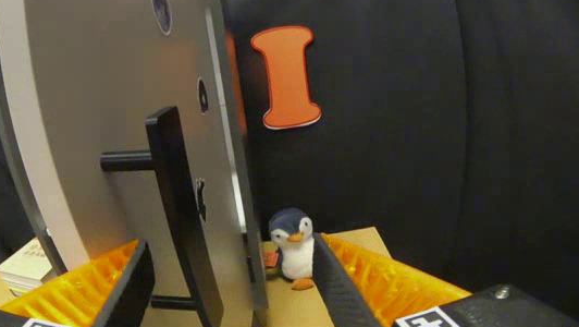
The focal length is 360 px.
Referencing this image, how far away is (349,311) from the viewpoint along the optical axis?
0.11 m

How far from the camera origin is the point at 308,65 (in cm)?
87.0

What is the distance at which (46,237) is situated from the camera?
50.0 centimetres

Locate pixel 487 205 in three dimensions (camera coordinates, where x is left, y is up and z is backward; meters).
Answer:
(-0.606, -0.175, -0.970)

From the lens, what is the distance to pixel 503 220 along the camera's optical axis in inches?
36.93

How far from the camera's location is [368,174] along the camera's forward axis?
3.225ft

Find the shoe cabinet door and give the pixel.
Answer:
[83, 49]

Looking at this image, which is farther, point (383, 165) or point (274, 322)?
point (383, 165)

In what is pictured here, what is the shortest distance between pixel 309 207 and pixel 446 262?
56.0 cm

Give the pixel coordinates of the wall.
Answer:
(551, 71)

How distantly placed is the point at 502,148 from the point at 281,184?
2.104 ft

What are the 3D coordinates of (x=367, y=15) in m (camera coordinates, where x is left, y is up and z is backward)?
(-0.217, 0.423, -0.837)

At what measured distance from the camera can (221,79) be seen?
1.374 feet

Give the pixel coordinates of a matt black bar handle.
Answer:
(181, 213)

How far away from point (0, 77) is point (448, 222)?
1.20 metres

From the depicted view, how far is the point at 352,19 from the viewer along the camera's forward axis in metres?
0.84

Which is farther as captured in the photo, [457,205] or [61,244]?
[457,205]

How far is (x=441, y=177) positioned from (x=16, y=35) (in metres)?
1.06

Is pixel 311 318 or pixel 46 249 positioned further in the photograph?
pixel 311 318

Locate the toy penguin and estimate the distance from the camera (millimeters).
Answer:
(292, 245), 751 millimeters

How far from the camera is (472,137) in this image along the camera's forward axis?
0.95 meters
